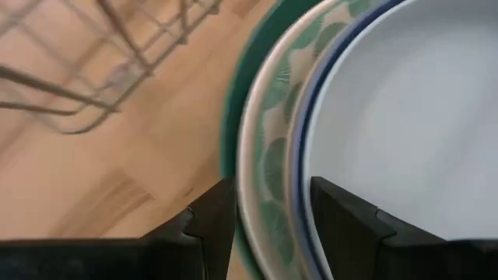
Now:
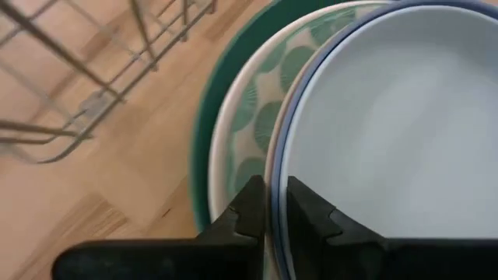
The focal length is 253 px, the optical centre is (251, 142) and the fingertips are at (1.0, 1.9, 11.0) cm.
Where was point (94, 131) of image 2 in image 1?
[120, 105]
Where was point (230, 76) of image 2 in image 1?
[265, 53]
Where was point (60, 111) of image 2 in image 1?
[86, 83]
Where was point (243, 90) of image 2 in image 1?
[278, 68]
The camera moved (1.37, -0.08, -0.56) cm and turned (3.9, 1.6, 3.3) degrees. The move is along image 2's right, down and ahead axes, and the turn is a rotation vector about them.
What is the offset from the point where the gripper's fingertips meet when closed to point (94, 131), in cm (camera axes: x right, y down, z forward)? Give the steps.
In image 1: (120, 105)
Lens distortion: small
Without the rotation = (120, 105) rotated by (-3.9, -1.6, -3.3) degrees = (110, 130)
Disparity in x = 110 - 94 = 16 px
Pixels from centre = 110 - 251 = -141 px
Depth = (focal length * move right - pixels from centre * move ahead) / disparity = (253 * 1.37 - (-141) * (-0.56)) / 16 = (346.61 - 78.96) / 16 = 267.65 / 16 = 16.7 cm
Right of the camera = (x - centre x) * depth / focal length = (94 - 251) * 16.7 / 253 = -10.4 cm
Down from the camera = (y - centre y) * depth / focal length = (131 - 142) * 16.7 / 253 = -0.7 cm
Offset = (right, down, depth) - fingertips = (-10.4, -0.7, 16.7) - (1.0, 1.9, 11.0) = (-11.4, -2.6, 5.7) cm
Between the fingers? no
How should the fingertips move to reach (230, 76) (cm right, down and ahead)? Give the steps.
In image 1: (265, 53)
Lens distortion: small
Without the rotation = (265, 53) rotated by (-3.9, -1.6, -3.3) degrees = (253, 72)
Disparity in x = 253 - 230 = 23 px
Pixels from centre = 253 - 251 = 2 px
Depth = (focal length * move right - pixels from centre * move ahead) / disparity = (253 * 1.37 - 2 * (-0.56)) / 23 = (346.61 - (-1.12)) / 23 = 347.73 / 23 = 15.1 cm
Right of the camera = (x - centre x) * depth / focal length = (230 - 251) * 15.1 / 253 = -1.3 cm
Down from the camera = (y - centre y) * depth / focal length = (76 - 142) * 15.1 / 253 = -3.9 cm
Offset = (right, down, depth) - fingertips = (-1.3, -3.9, 15.1) - (1.0, 1.9, 11.0) = (-2.3, -5.8, 4.1) cm
Between the fingers? no
